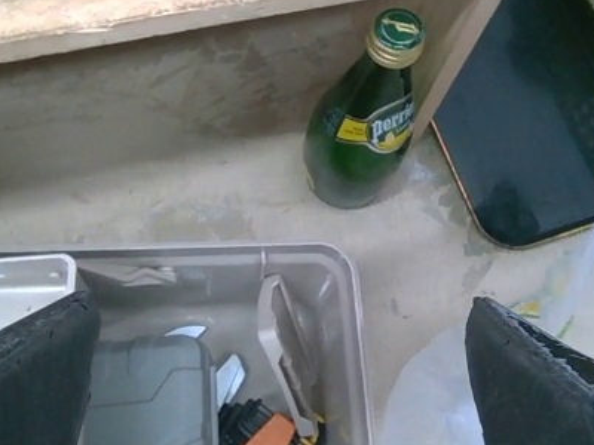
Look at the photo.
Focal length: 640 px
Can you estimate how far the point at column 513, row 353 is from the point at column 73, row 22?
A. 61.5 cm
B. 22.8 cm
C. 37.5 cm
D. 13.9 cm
B
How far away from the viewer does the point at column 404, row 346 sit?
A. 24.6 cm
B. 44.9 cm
B
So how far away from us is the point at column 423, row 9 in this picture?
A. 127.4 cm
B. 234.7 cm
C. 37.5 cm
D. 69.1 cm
C
